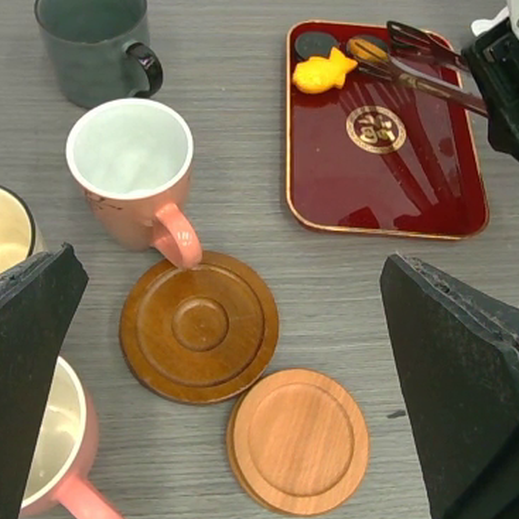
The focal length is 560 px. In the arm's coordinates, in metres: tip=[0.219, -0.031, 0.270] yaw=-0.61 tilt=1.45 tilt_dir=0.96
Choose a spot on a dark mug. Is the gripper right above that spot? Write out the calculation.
Dark mug: at (91, 13)
Going straight down, the gripper lands at: (211, 439)
Error right in the picture: about -0.116 m
Error up in the picture: about 0.339 m
Picture right, in the arm's axes = (cos(yaw), sin(yaw)) = (cos(-0.61), sin(-0.61)) = (0.820, -0.573)
Picture up, in the arm's axes = (-sin(yaw), cos(yaw)) = (0.573, 0.820)
Move = error right * picture right + error up * picture up = -0.116 * (0.820, -0.573) + 0.339 * (0.573, 0.820) = (0.099, 0.344) m
Target = tip + move = (0.219, -0.031) + (0.099, 0.344) = (0.318, 0.313) m
Distance to move = sqrt(0.099^2 + 0.344^2) = 0.358 m
Lined up (within 0.02 m)? 0.358 >= 0.02, so no
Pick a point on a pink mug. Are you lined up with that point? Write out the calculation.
Pink mug: at (129, 152)
Going straight down, the gripper lands at: (211, 439)
Error right in the picture: about -0.066 m
Error up in the picture: about 0.186 m
Picture right, in the arm's axes = (cos(yaw), sin(yaw)) = (cos(-0.61), sin(-0.61)) = (0.820, -0.573)
Picture up, in the arm's axes = (-sin(yaw), cos(yaw)) = (0.573, 0.820)
Move = error right * picture right + error up * picture up = -0.066 * (0.820, -0.573) + 0.186 * (0.573, 0.820) = (0.052, 0.190) m
Target = tip + move = (0.219, -0.031) + (0.052, 0.190) = (0.271, 0.159) m
Distance to move = sqrt(0.052^2 + 0.190^2) = 0.197 m
Lined up (within 0.02 m)? 0.197 >= 0.02, so no
